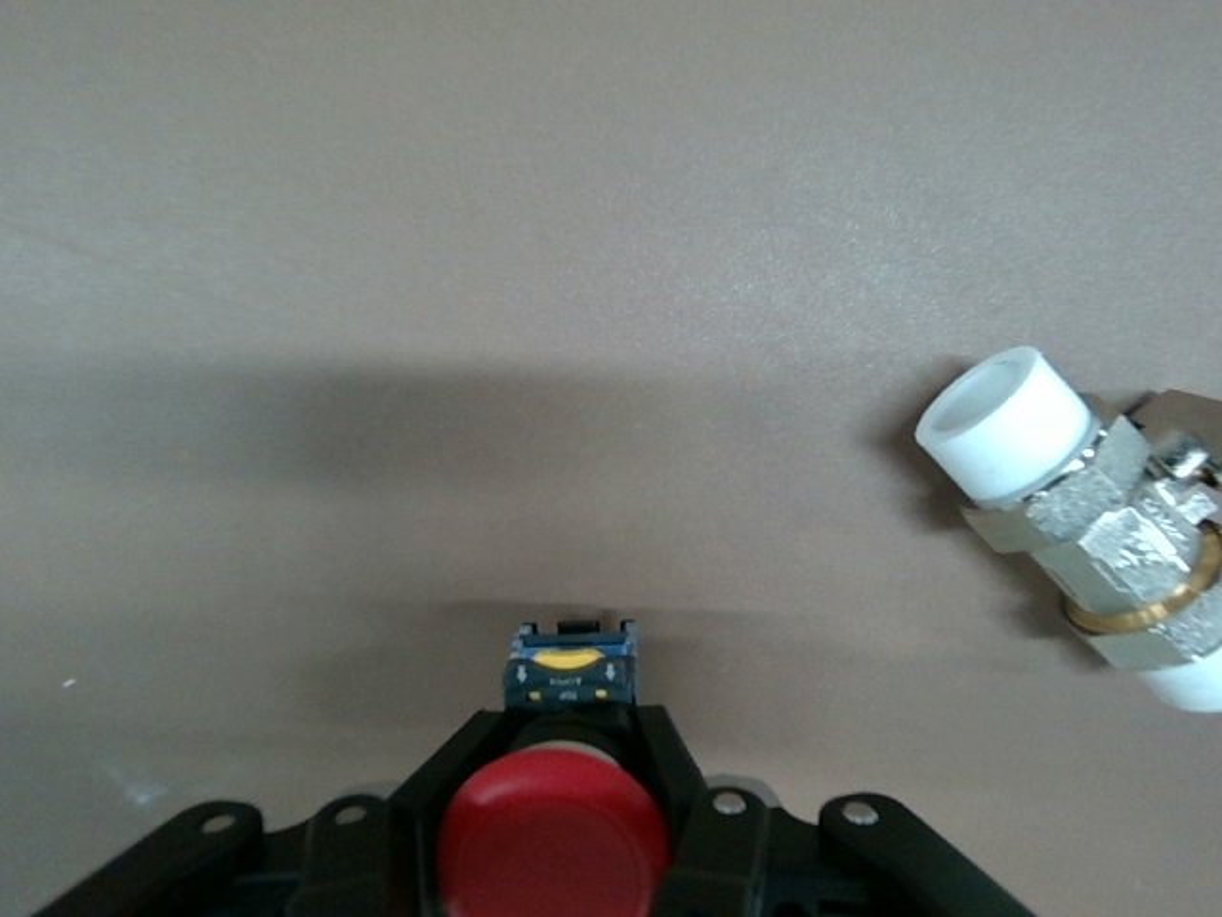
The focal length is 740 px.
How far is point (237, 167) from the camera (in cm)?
18.9
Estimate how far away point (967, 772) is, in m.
0.214
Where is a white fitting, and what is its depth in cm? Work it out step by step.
Location: (1007, 421)
Edge pixels: (951, 476), (1059, 377)
Apparent size = sqrt((1059 - 951)^2 + (476 - 377)^2) = 147 px
True size: about 3.3 cm
Distance = focal length * true size / apparent size = 740 * 3.3 / 147 = 16.6 cm
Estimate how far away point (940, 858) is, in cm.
10.1
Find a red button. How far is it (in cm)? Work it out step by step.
Location: (548, 835)
Edge pixels: (440, 832), (665, 832)
Apparent size = 665 - 440 = 225 px
True size: about 3.6 cm
Distance = focal length * true size / apparent size = 740 * 3.6 / 225 = 11.8 cm
